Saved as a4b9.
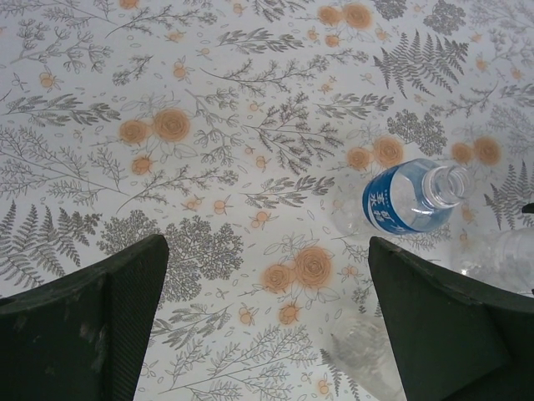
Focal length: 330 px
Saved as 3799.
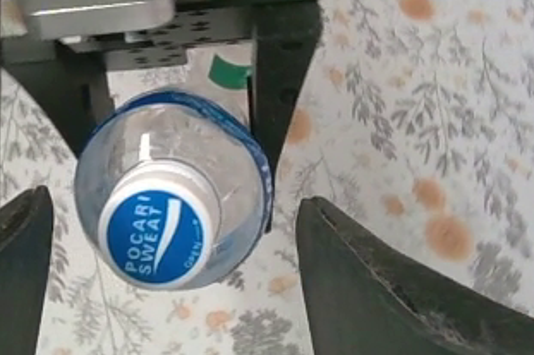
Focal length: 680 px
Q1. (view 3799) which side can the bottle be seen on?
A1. left

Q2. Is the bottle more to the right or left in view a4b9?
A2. right

